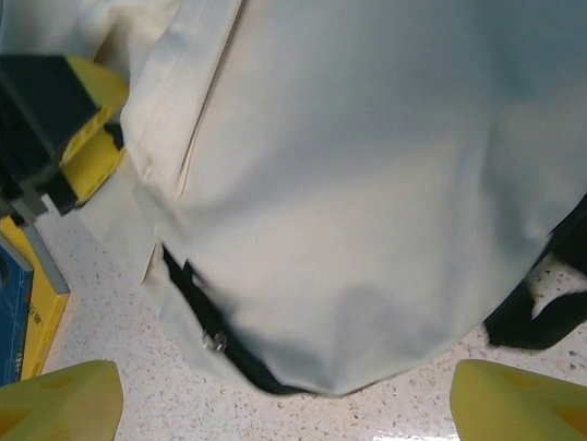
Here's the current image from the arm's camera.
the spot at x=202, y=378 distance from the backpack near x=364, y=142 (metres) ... 0.217
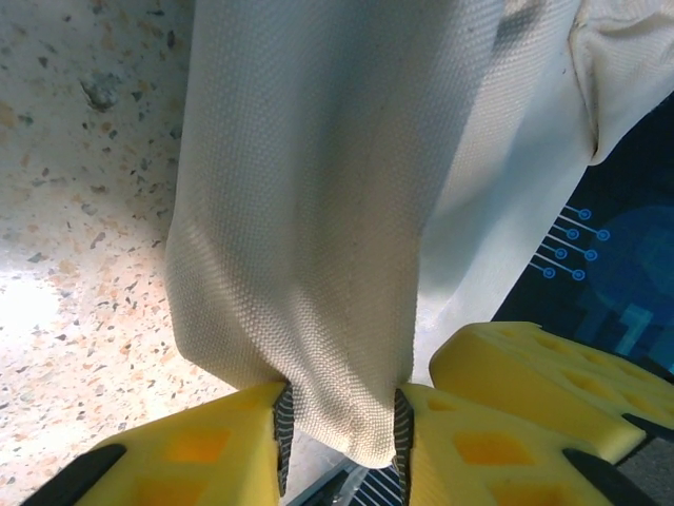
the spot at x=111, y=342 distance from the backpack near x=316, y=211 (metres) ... 0.078
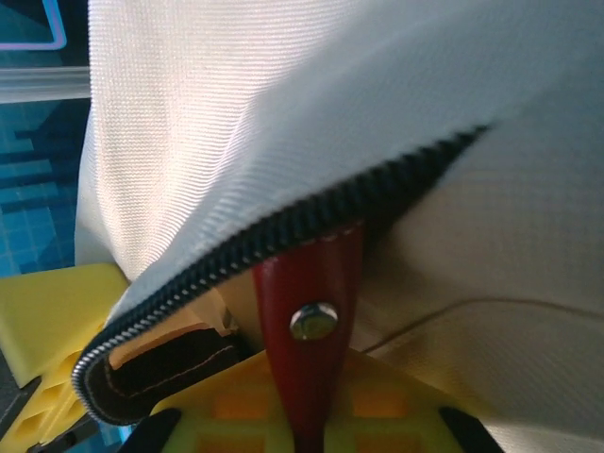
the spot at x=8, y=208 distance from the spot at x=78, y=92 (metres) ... 0.238
